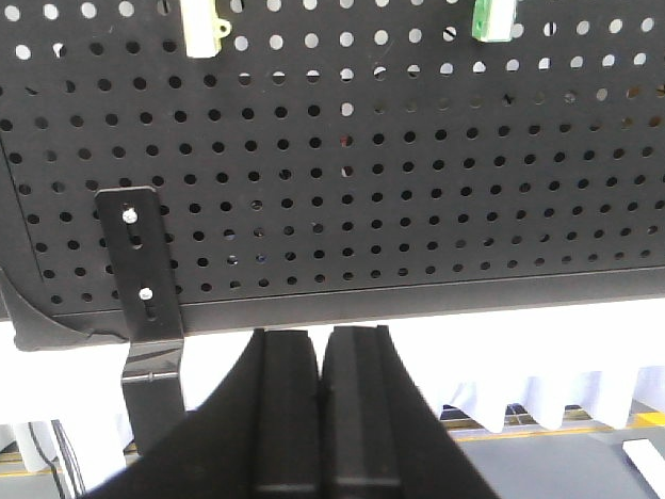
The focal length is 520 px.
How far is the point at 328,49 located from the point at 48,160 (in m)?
0.145

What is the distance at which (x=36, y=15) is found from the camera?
22.2 cm

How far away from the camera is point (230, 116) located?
0.250 metres

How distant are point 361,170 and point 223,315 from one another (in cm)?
11.6

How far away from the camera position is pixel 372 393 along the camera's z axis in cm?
8.8

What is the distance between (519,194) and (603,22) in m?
0.090

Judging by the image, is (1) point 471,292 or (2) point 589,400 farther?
(2) point 589,400

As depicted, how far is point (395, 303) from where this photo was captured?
0.314 meters

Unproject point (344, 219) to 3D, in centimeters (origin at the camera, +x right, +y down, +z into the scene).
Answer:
(0.7, -1.6, 28.2)

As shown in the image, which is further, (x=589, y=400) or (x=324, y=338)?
(x=589, y=400)

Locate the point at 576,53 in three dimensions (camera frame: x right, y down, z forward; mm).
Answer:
(117, -94, 254)

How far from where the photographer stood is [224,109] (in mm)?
248

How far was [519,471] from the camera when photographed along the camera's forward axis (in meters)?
1.256

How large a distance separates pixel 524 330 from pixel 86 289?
25.2cm

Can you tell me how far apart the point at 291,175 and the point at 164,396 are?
136mm

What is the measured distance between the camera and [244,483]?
6.7cm

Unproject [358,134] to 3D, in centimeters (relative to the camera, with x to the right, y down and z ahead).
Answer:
(1.3, -5.7, 26.1)

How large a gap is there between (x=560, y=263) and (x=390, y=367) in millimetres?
249

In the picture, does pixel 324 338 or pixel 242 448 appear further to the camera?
pixel 324 338

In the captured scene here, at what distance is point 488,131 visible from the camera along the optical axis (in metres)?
0.268

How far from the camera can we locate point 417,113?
259mm

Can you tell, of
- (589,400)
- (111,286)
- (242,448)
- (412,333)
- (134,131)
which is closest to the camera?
(242,448)

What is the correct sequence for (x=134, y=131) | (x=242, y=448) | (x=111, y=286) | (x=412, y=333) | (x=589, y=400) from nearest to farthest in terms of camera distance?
(x=242, y=448)
(x=134, y=131)
(x=111, y=286)
(x=412, y=333)
(x=589, y=400)
